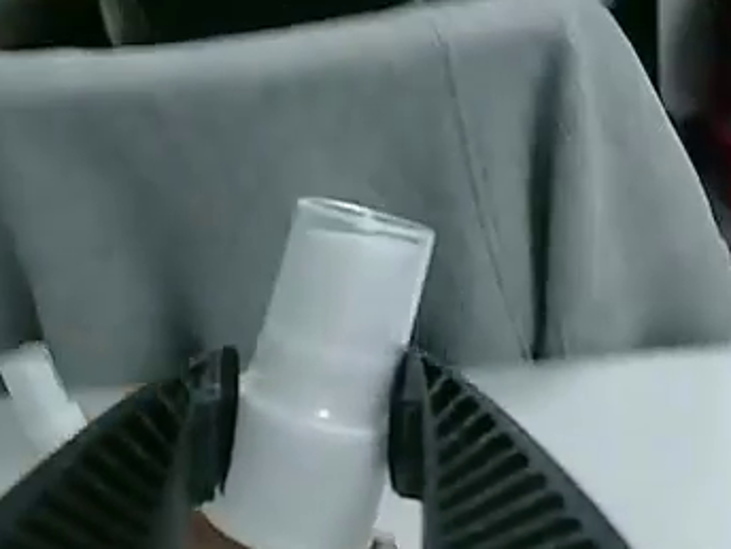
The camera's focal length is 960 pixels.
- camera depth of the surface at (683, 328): 0.505 m
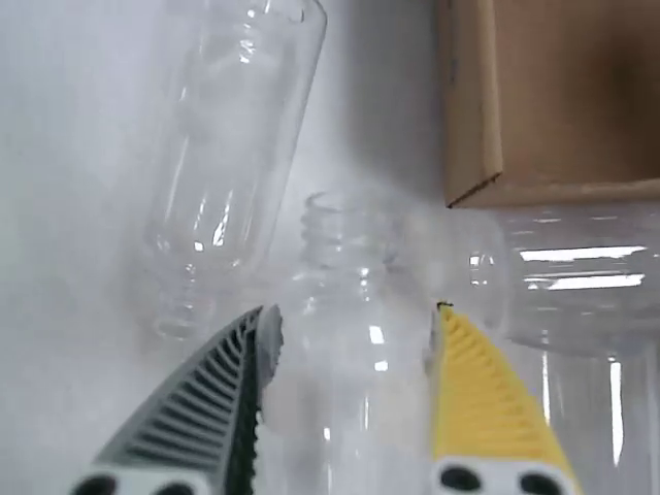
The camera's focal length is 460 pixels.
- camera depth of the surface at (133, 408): 0.178 m
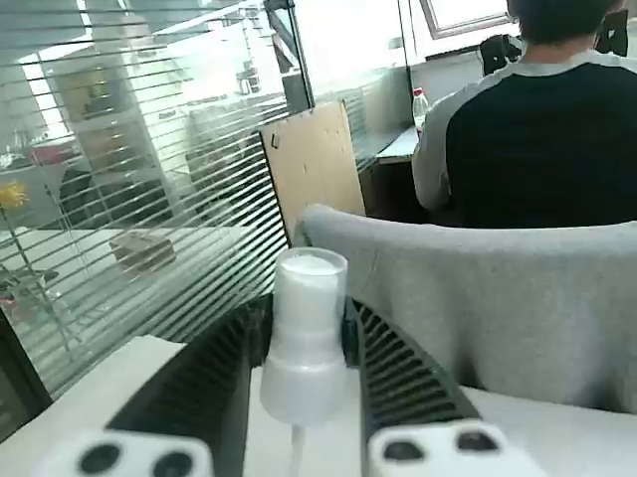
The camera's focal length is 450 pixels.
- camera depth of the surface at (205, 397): 0.089 m
